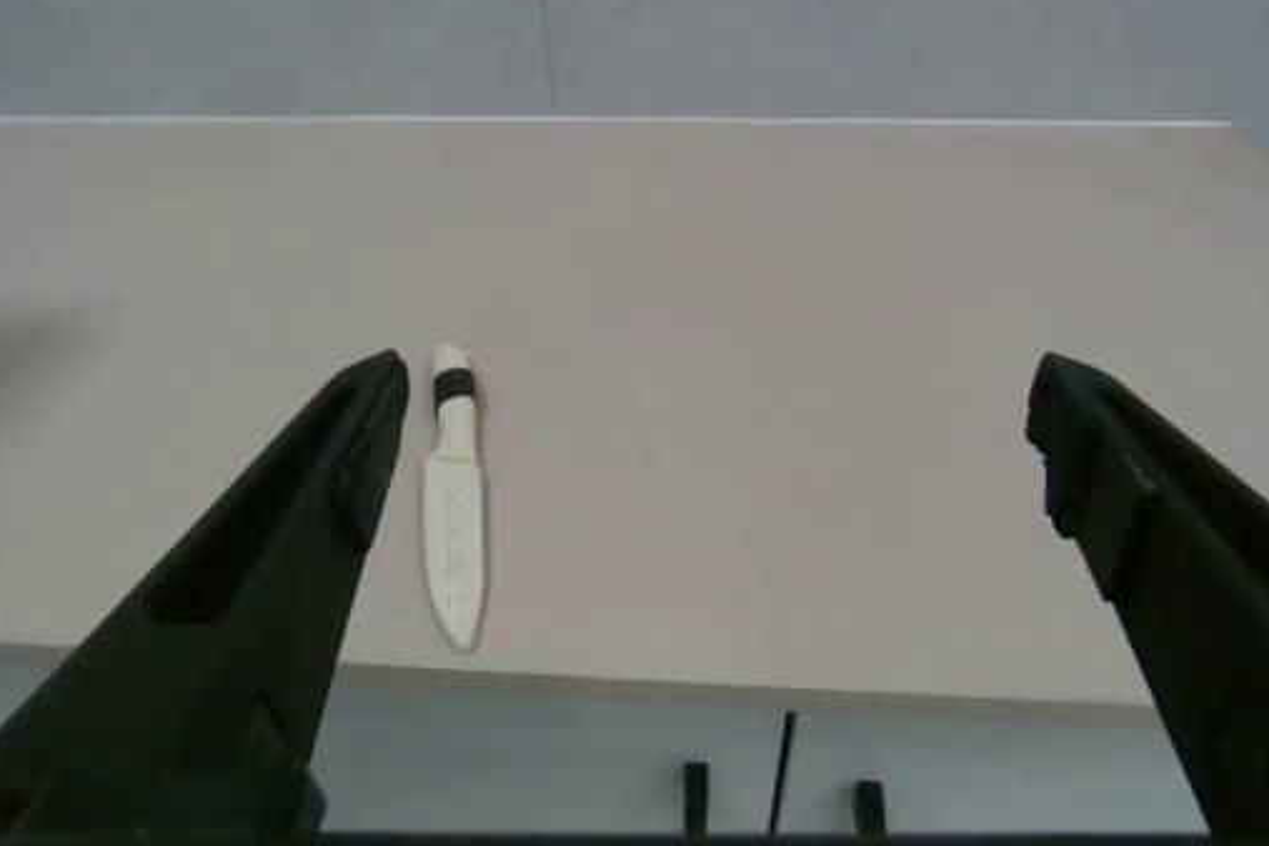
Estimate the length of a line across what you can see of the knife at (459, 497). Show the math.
True size ≈ 2.9 cm
Edges: (420, 499), (483, 496)
Size in the image = sqrt((483 - 420)^2 + (499 - 496)^2) = 63 px
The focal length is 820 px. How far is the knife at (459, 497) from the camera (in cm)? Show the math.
Depth = focal length * true size / size in the image = 820 * 2.9 / 63 = 37.7 cm
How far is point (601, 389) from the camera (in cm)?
43.5
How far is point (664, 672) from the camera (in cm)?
31.4
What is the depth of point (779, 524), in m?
0.366
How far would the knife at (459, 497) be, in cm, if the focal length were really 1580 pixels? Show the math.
Depth = focal length * true size / size in the image = 1580 * 2.9 / 63 = 72.7 cm
